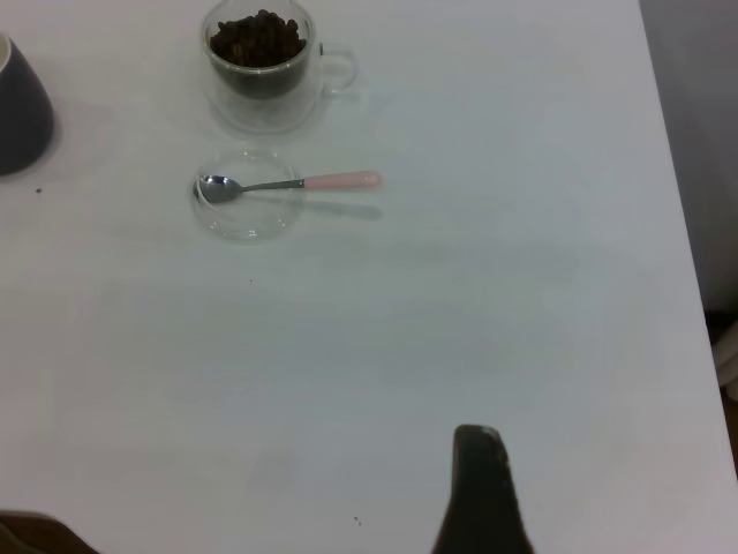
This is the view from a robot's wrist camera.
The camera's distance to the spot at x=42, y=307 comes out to 19.4 inches.
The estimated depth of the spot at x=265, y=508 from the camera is 17.2 inches.
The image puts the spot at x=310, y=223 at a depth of 21.2 inches.
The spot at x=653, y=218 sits 21.8 inches from the camera.
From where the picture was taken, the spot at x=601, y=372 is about 19.3 inches away.
